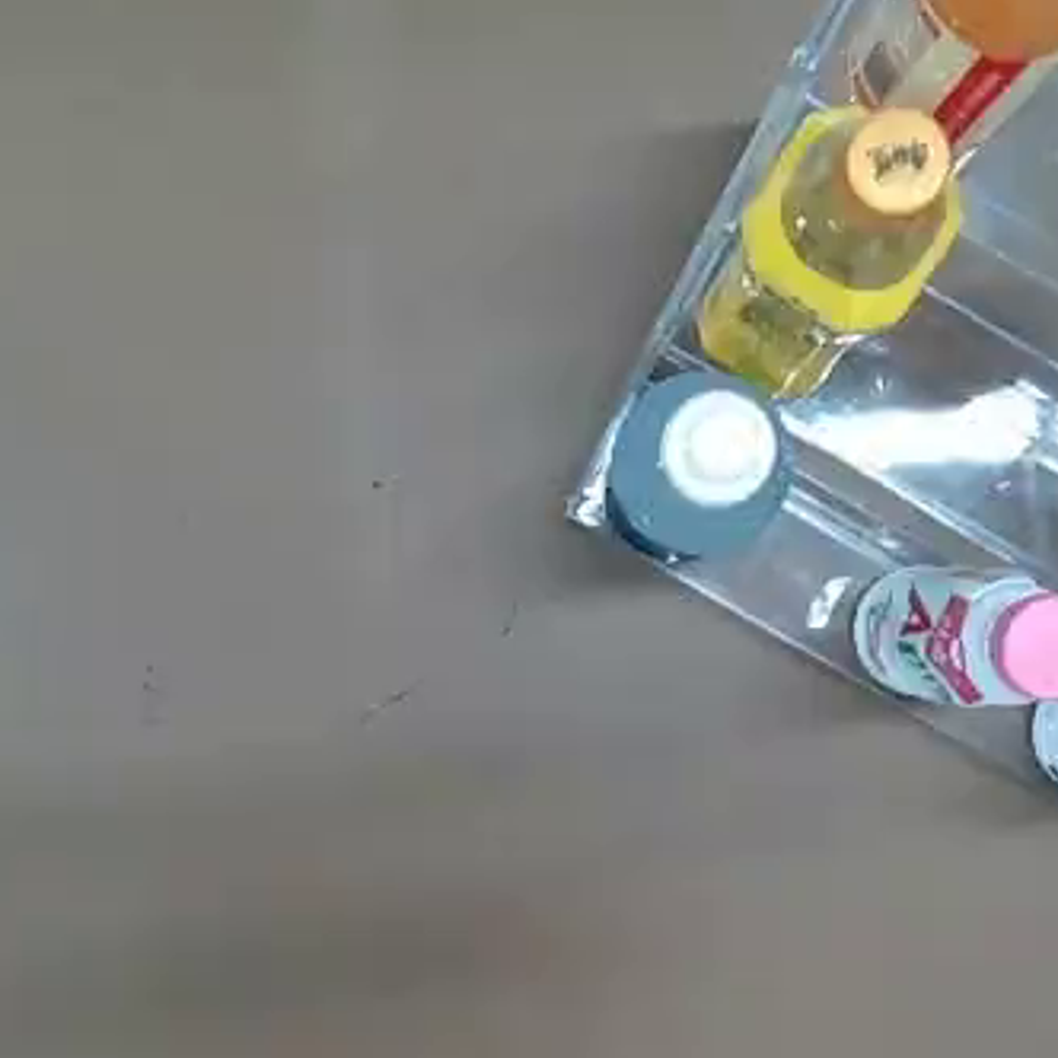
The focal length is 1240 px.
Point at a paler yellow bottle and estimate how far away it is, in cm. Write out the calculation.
Pixel: (839, 234)
Endpoints: (753, 197), (916, 298)
Size in the image = sqrt((916 - 753)**2 + (298 - 197)**2) = 192 px
Actual size ~ 6.0 cm
Depth = focal length * actual size / size in the image = 1240 * 6.0 / 192 = 38.8 cm
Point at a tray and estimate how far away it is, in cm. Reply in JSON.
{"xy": [992, 434], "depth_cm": 57.9}
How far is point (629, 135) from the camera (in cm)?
62.7
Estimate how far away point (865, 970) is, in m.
0.671
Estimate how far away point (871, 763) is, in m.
0.661
